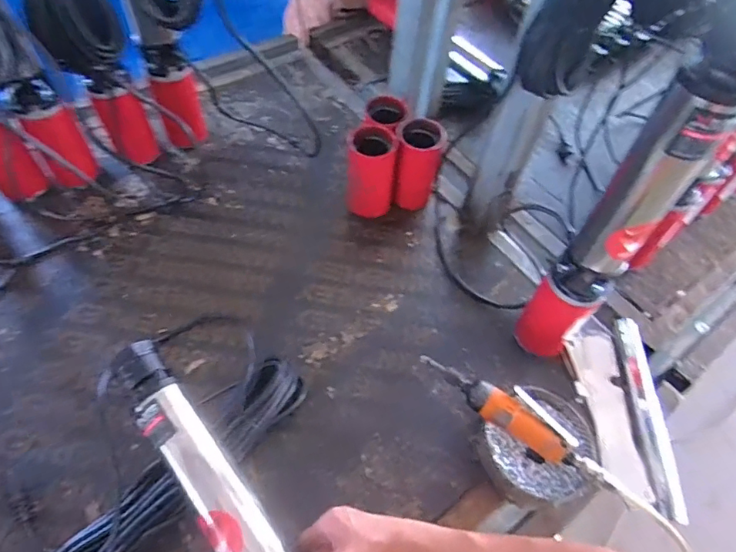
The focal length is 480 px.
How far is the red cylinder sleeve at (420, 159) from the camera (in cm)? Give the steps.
Edge pixels: (423, 118), (418, 210)
Physical size: about 16.3 cm
Size in pixels = sqrt((423 - 418)^2 + (210 - 118)^2) = 92 px
Depth = focal length * physical size / size in pixels = 480 * 16.3 / 92 = 85.0 cm
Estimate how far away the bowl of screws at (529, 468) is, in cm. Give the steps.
Edge pixels: (534, 393), (592, 489)
Physical size: about 14.6 cm
Size in pixels = sqrt((592 - 534)^2 + (489 - 393)^2) = 112 px
Depth = focal length * physical size / size in pixels = 480 * 14.6 / 112 = 62.6 cm
